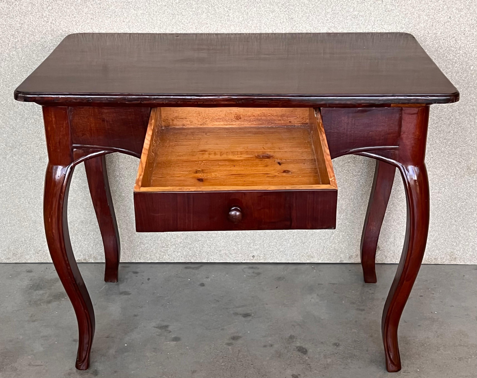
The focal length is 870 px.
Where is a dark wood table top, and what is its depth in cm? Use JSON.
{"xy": [242, 69], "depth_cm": 212.8}
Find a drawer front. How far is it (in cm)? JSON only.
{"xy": [235, 211], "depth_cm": 189.4}
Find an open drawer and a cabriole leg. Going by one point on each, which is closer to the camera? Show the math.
Open drawer: at (234, 170), depth ≈ 209.0 cm
Cabriole leg: at (104, 214), depth ≈ 268.3 cm
Depths: 209.0 < 268.3
Closer: open drawer
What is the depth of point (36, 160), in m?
2.705
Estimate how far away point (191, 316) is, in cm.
259.4
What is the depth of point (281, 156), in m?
2.145
